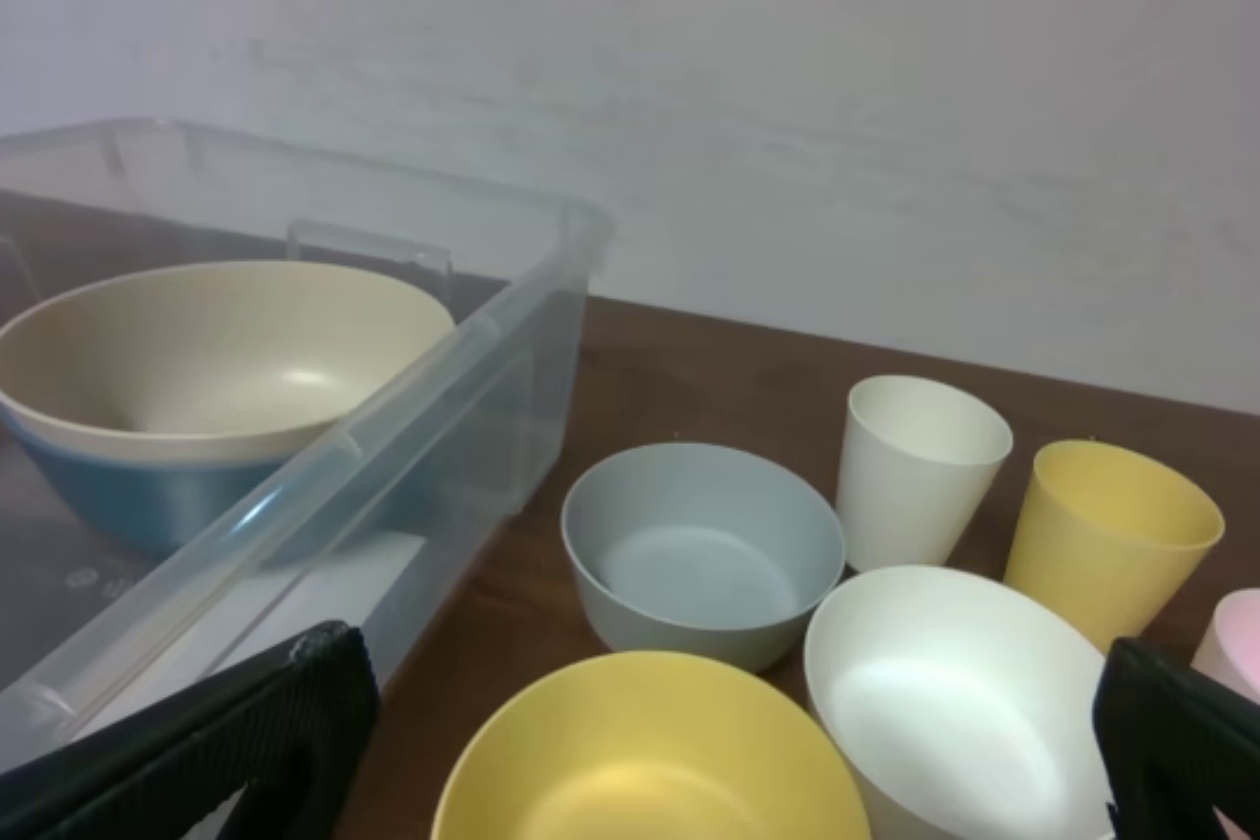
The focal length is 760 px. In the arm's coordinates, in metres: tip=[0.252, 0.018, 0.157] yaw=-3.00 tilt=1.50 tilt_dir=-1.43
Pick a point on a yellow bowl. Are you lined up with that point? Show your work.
Yellow bowl: pixel (649, 759)
Going straight down, the gripper lands: below the picture
Error right in the picture ≈ -0.012 m
Error up in the picture ≈ 0.106 m
Picture right, in the arm's axes = (cos(yaw), sin(yaw)) = (cos(-3.00), sin(-3.00)) = (-0.990, -0.141)
Picture up, in the arm's axes = (-sin(yaw), cos(yaw)) = (0.141, -0.990)
Move = error right · picture right + error up · picture up = -0.012 · (-0.990, -0.141) + 0.106 · (0.141, -0.990) = (0.027, -0.103) m
Goal = tip + move = (0.252, 0.018) + (0.027, -0.103) = (0.279, -0.085) m
Distance to move = √(0.027² + (-0.103)²) = 0.106 m
Lined up (within 0.02 m)? 0.106 ≥ 0.02, so no
